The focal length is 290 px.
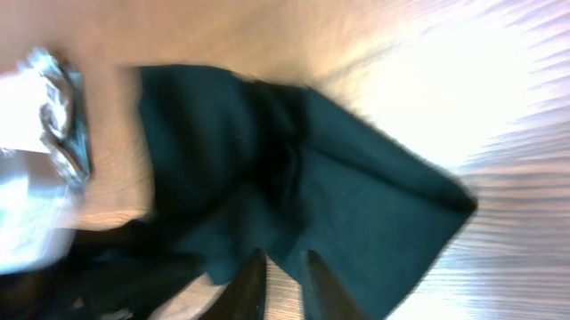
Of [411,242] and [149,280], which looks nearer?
[149,280]

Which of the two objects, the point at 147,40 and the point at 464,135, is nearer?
the point at 464,135

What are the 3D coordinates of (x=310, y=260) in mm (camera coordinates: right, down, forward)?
(8, 29, 82)

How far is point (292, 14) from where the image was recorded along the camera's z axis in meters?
0.315

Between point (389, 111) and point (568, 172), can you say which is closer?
point (568, 172)

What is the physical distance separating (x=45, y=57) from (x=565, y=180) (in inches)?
32.86

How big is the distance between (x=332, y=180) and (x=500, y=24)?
7.37 inches

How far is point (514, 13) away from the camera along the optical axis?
0.211 metres

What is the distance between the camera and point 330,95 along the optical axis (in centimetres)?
29.6

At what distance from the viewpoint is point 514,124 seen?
21.5cm

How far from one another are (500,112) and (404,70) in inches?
3.18

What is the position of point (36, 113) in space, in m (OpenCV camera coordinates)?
(-0.451, -0.083, 0.525)

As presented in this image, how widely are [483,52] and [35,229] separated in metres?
0.303

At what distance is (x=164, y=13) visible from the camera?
0.438 meters

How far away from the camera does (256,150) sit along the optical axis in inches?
12.53

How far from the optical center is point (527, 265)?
0.215 m

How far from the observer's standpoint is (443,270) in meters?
0.247

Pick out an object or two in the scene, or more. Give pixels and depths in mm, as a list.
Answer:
- garment (357, 196): 285 mm
